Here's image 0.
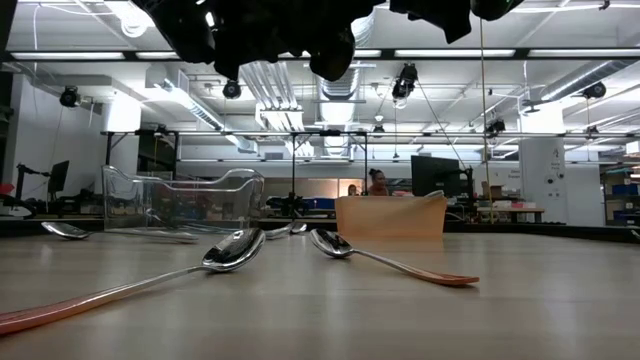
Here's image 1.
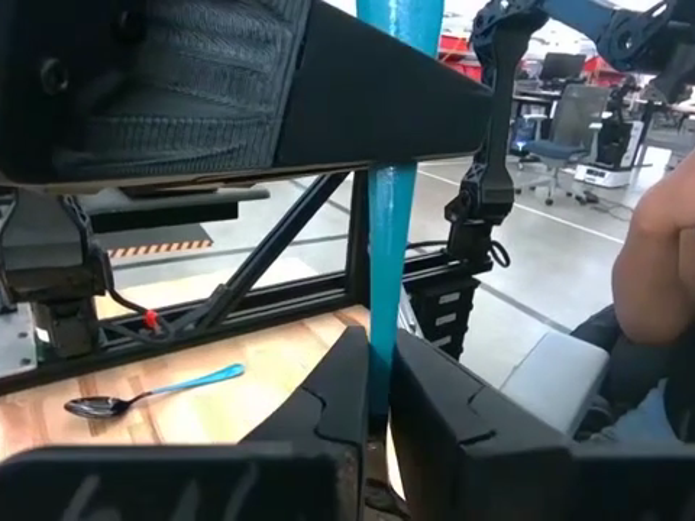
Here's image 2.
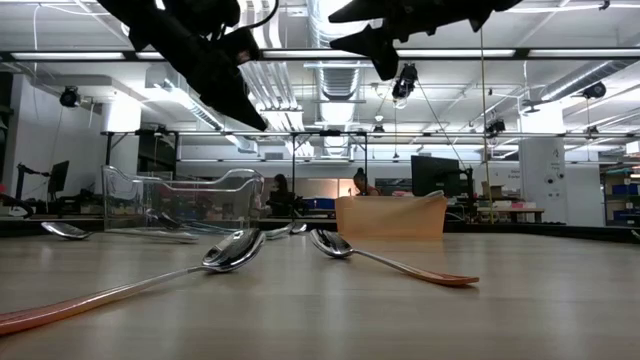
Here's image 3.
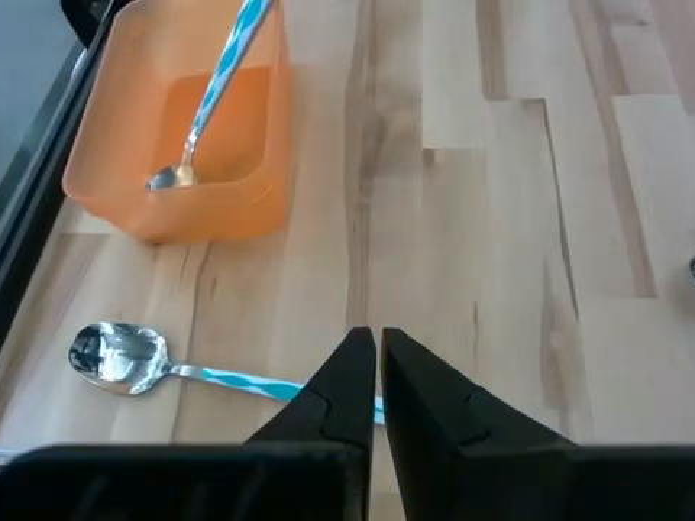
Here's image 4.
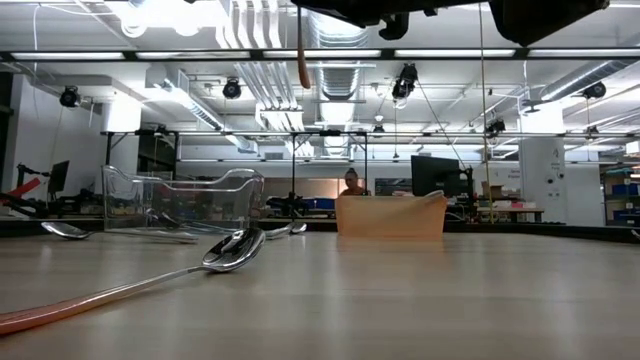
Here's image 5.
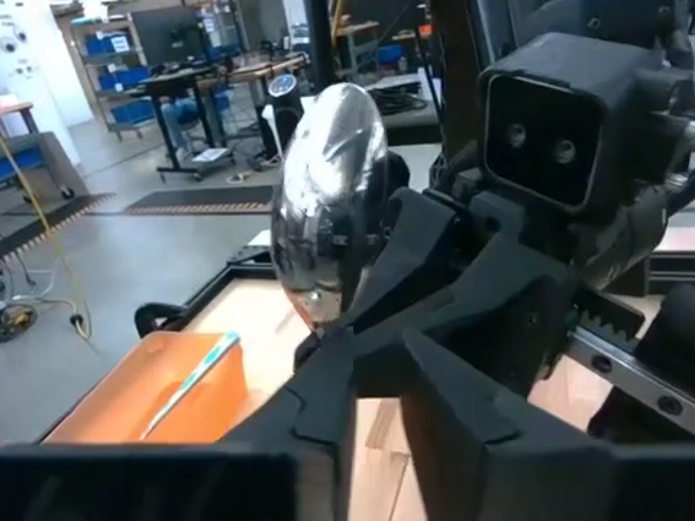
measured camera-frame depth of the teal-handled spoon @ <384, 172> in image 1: 8.5 cm
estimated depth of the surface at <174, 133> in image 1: 7.6 cm
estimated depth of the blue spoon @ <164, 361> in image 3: 27.5 cm
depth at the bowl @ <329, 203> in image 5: 16.4 cm
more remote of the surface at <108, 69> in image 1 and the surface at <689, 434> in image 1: the surface at <689, 434> in image 1
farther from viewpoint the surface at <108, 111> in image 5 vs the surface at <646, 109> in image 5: the surface at <108, 111> in image 5
